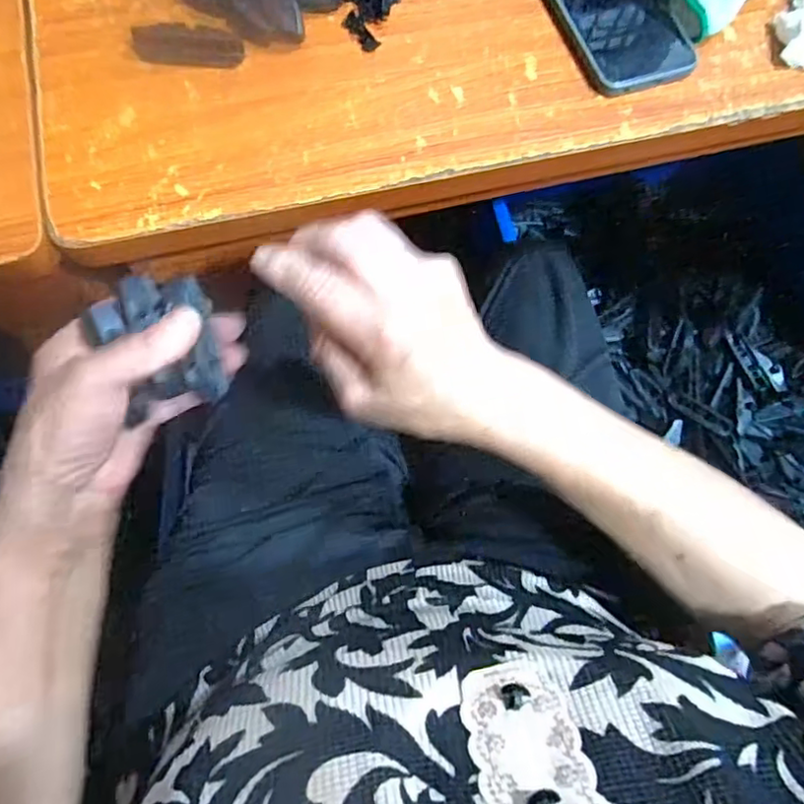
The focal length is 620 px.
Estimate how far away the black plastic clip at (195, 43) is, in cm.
41.9
